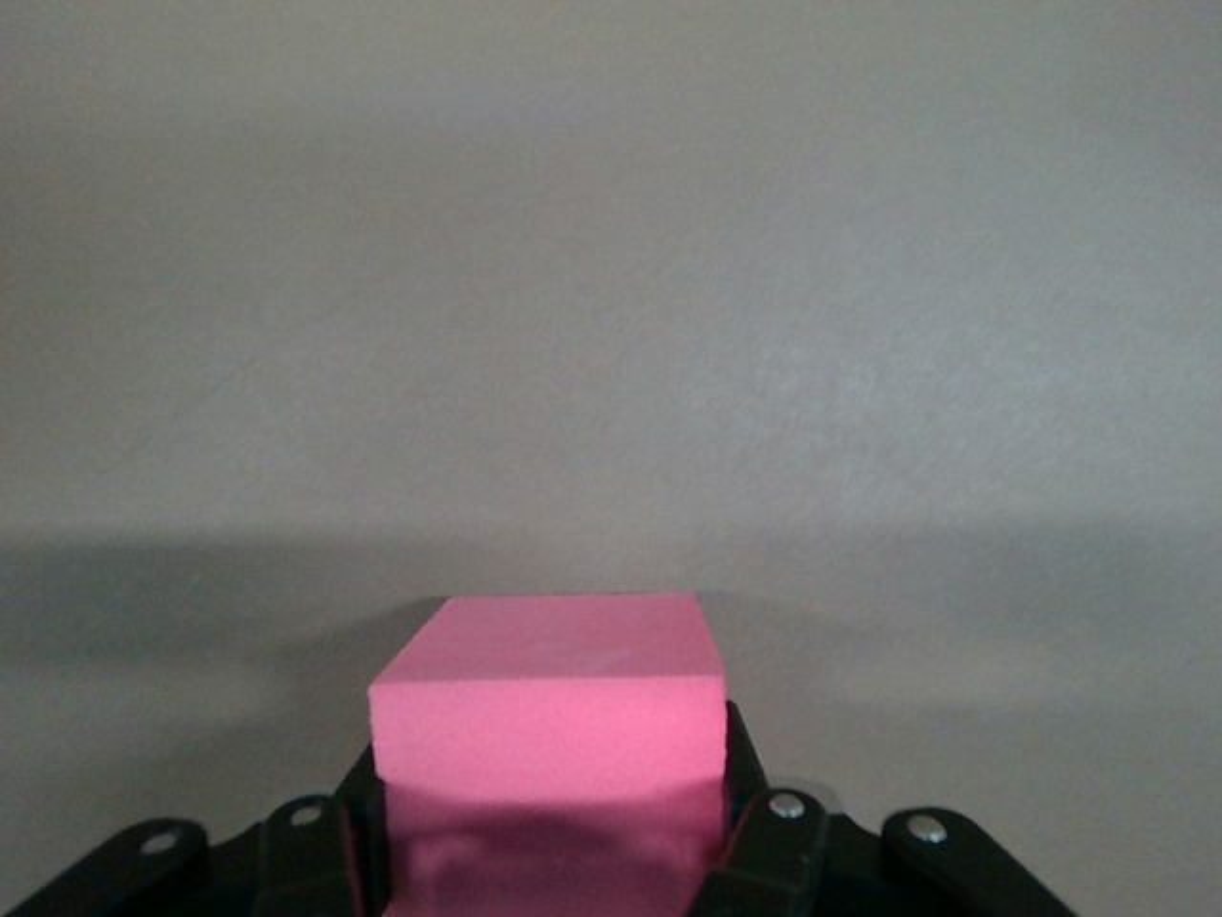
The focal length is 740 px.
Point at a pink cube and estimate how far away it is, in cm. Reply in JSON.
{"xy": [548, 726], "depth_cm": 11.6}
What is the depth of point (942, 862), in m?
0.097
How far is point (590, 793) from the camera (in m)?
0.117
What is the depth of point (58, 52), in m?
0.196
